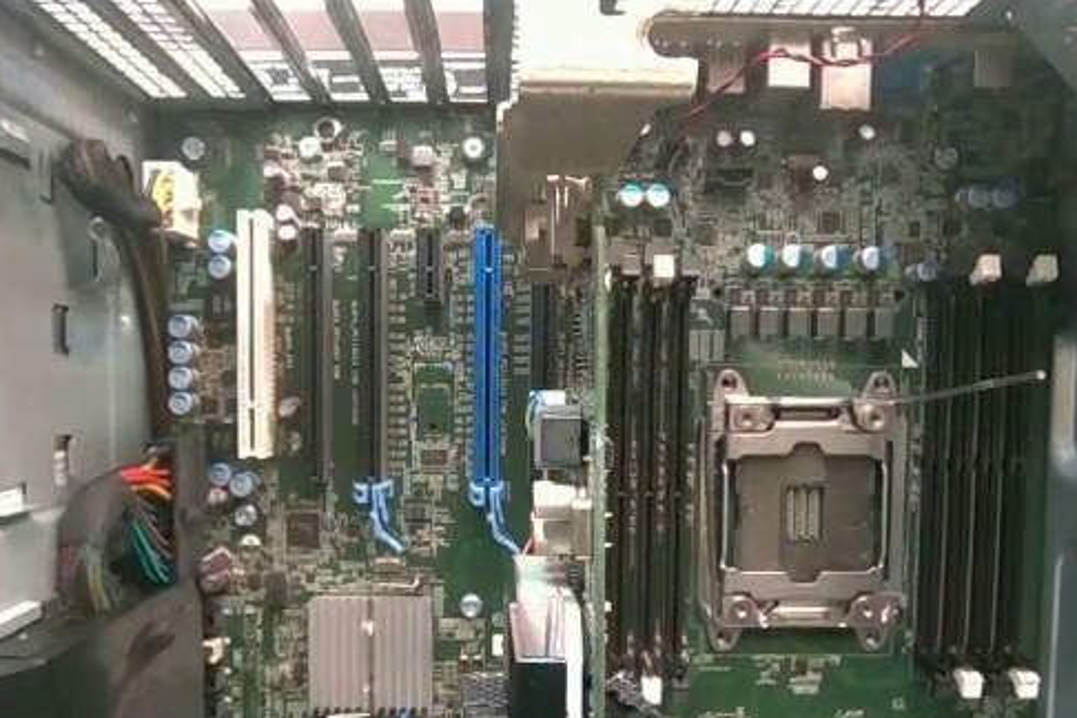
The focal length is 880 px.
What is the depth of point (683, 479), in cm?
31.6
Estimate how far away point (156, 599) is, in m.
0.26
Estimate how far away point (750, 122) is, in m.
0.31
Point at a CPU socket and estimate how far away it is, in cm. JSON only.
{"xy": [805, 473], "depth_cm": 31.6}
